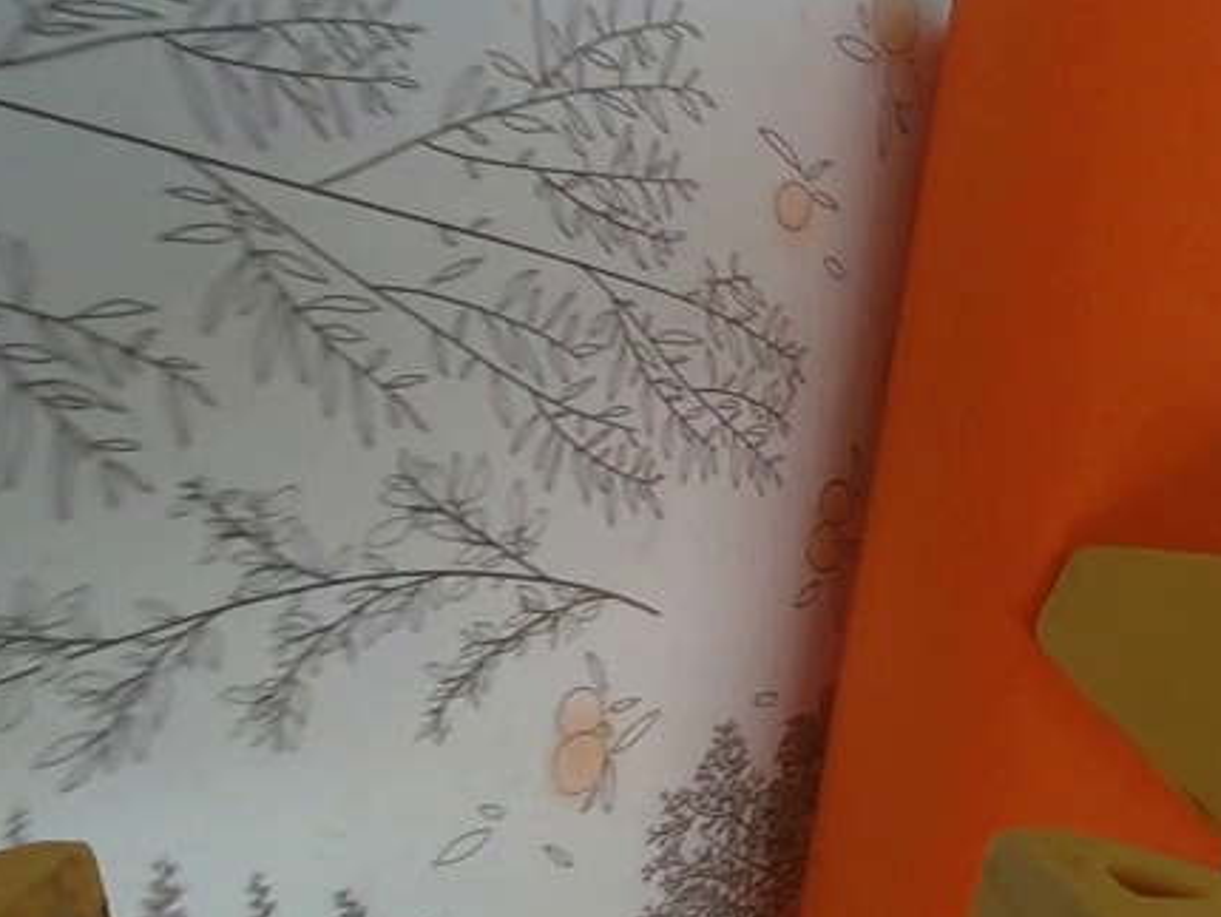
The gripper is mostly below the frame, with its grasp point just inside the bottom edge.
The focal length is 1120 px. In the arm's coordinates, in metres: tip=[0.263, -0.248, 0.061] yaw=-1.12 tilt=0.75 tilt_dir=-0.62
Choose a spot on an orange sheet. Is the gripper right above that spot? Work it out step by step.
Orange sheet: pixel (1117, 191)
Spot straight below the gripper: (266, 734)
Offset right in the image ≈ 0.106 m
Offset up in the image ≈ 0.065 m
Image right, in the arm's axes = (cos(yaw), sin(yaw)) = (cos(-1.12), sin(-1.12)) = (0.436, -0.900)
Image up, in the arm's axes = (-sin(yaw), cos(yaw)) = (0.900, 0.436)
Move = offset right * image right + offset up * image up = 0.106 * (0.436, -0.900) + 0.065 * (0.900, 0.436) = (0.105, -0.067) m
Target = tip + move = (0.263, -0.248) + (0.105, -0.067) = (0.368, -0.315) m
Distance to move = sqrt(0.105^2 + (-0.067)^2) = 0.125 m
Lined up (within 0.02 m)? 0.125 >= 0.02, so no
